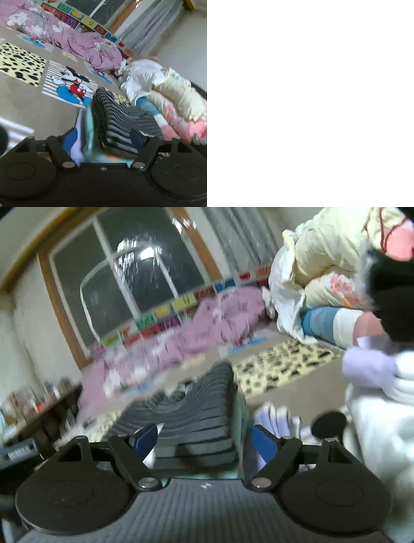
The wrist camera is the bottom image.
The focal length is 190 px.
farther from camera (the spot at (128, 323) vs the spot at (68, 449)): spot at (128, 323)
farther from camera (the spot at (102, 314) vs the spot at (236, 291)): spot at (102, 314)
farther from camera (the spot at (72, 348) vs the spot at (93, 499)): spot at (72, 348)
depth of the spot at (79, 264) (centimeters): 131
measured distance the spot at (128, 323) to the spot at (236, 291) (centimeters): 90
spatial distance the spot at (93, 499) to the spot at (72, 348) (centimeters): 201
